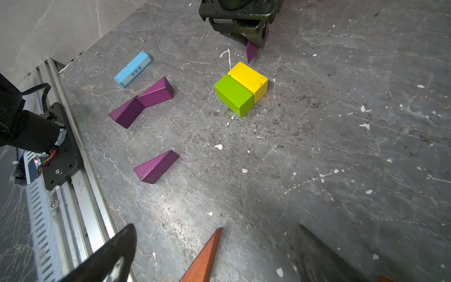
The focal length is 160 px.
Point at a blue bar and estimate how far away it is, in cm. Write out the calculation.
Location: (132, 69)
Edges: (118, 83), (148, 54)
Span in the image = √((148 - 118)² + (83 - 54)²) = 42 px
True span ≈ 8.6 cm
Depth = focal length · true span / span in the image = 160 · 8.6 / 42 = 32.8 cm
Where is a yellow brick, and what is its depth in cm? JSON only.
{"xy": [248, 76], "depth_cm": 24.3}
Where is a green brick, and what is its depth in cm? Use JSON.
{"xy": [234, 95], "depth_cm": 23.8}
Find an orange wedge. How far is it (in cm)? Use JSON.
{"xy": [204, 256], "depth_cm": 17.0}
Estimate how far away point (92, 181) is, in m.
0.27
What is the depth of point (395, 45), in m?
0.24
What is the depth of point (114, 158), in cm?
28.2
